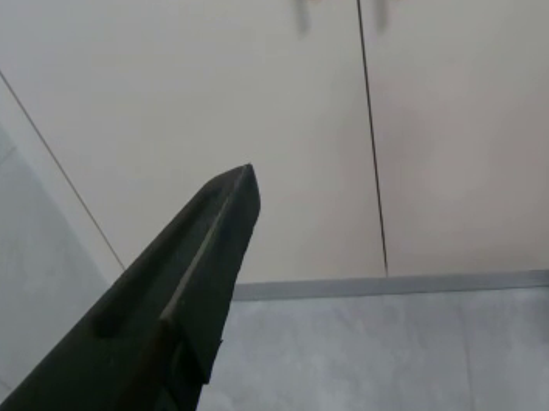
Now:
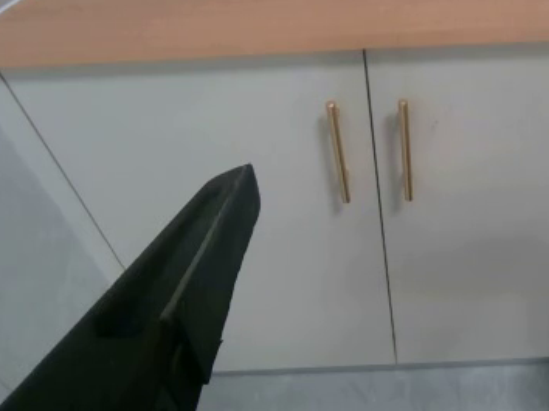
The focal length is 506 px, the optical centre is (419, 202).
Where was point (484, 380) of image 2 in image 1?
[494, 304]
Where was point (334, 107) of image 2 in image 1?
out of view
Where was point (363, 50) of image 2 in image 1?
out of view
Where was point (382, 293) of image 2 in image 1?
[367, 168]
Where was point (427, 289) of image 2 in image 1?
[423, 161]
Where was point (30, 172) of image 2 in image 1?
out of view
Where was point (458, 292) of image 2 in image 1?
[462, 167]
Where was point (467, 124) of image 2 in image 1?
out of view
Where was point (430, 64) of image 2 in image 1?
out of view
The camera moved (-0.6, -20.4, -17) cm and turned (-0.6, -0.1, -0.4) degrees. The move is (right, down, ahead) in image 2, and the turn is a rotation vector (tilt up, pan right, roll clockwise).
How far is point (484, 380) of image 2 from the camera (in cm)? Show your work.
In image 1: (494, 304)
Lens distortion: small
Corrected for the turn = (494, 304) rotated by (0.6, 0.1, 0.4) degrees = (494, 299)
Disparity in y = 299 - 380 = -81 px
Pixels from centre = 299 - 202 = 97 px
Depth = (focal length × move down - pixels from centre × move ahead) / disparity = (506 × (-20.4) - 97 × (-17)) / (-81) = (-10322.4 - (-1649)) / (-81) = -8673.4 / (-81) = 107.1 cm
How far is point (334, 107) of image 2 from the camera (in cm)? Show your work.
In image 1: out of view, so can't triangulate
Estimated depth ≈ 55.4 cm
